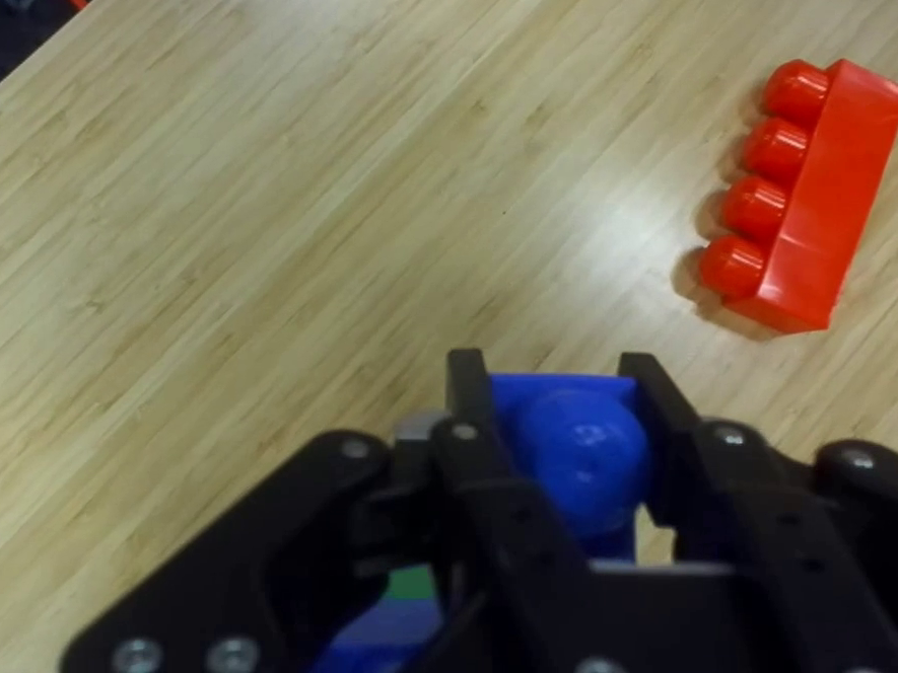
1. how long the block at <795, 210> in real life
I'd guess 12.9 cm.
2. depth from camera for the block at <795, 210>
The camera is 33.9 cm from the block at <795, 210>.
